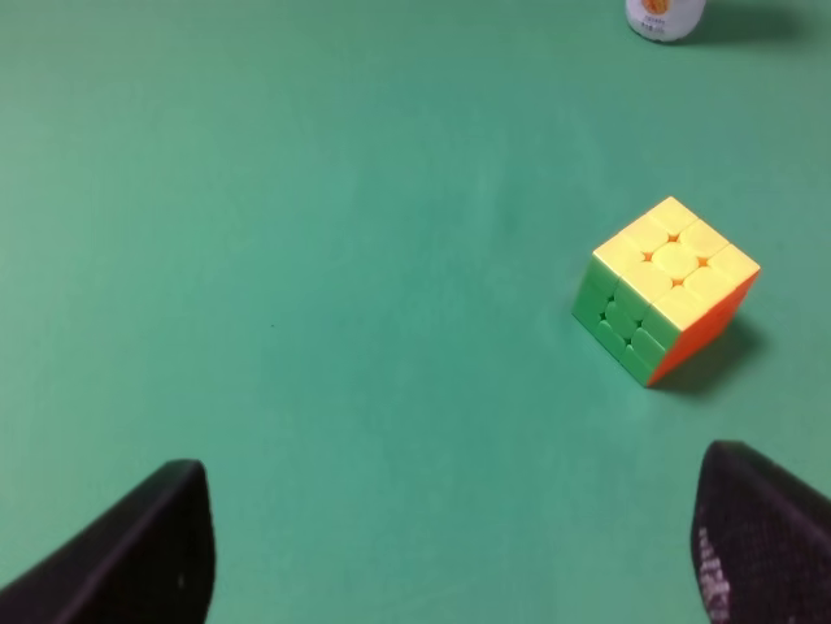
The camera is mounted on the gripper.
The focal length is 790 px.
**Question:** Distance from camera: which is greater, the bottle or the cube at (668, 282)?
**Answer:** bottle

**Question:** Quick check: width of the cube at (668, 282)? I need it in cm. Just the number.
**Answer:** 6.9

